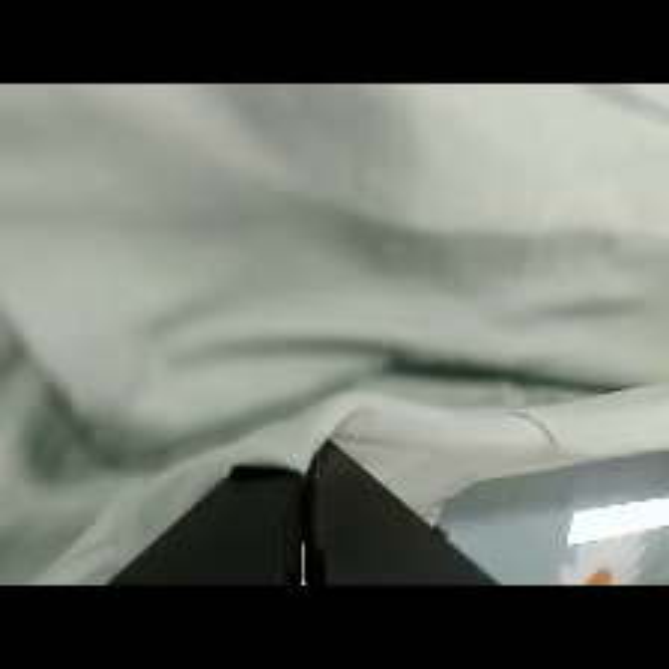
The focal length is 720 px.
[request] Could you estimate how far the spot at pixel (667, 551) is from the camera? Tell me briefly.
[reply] Roughly 54.8 cm from the viewpoint.
